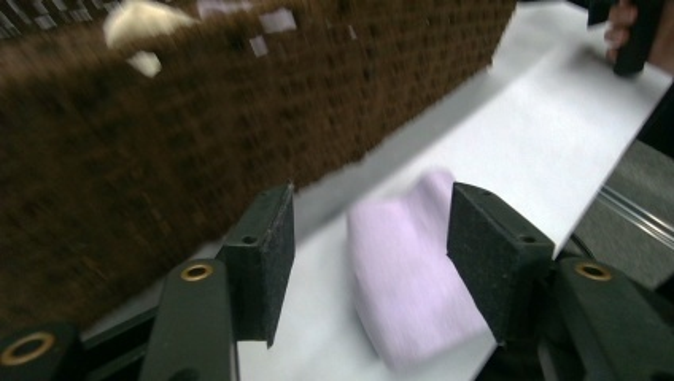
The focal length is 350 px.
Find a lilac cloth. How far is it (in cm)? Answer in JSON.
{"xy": [420, 315], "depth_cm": 15.7}
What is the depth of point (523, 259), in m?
0.069
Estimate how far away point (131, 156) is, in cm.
11.4
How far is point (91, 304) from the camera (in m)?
0.145
